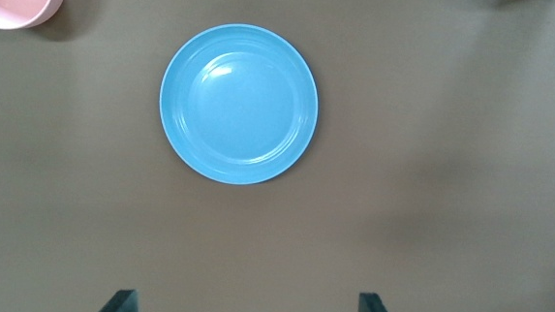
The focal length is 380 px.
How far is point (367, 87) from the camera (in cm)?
47.8
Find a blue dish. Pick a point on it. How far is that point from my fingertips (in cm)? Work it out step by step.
Where the fingertips would meet: pixel (251, 301), depth ~ 16.4 cm
Blue dish: pixel (240, 105), depth ~ 48.6 cm
Ahead = object depth - fingertip depth = 48.6 - 16.4 = 32.2 cm
Right of the fingertips ~ -3.6 cm
Down from the fingertips ~ -13.8 cm
Distance = sqrt(ahead**2 + right**2 + down**2) = sqrt(32.2**2 + (-3.6)**2 + (-13.8)**2) = 35.2 cm
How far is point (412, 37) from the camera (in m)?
0.462
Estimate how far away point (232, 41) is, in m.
0.466
